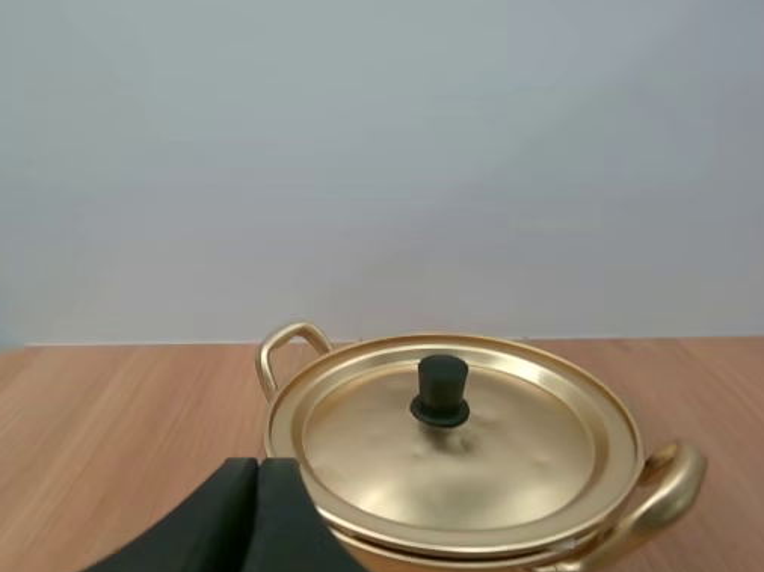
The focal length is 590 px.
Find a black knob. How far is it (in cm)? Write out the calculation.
Pixel: (440, 405)
Endpoints: (440, 355), (440, 426)
Apparent span = 426 - 355 = 71 px
Physical span: about 3.2 cm
Depth = focal length * physical span / apparent span = 590 * 3.2 / 71 = 26.6 cm
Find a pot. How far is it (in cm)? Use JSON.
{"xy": [473, 465], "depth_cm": 24.4}
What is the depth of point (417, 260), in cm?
47.1
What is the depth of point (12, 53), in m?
0.41
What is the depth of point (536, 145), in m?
0.42
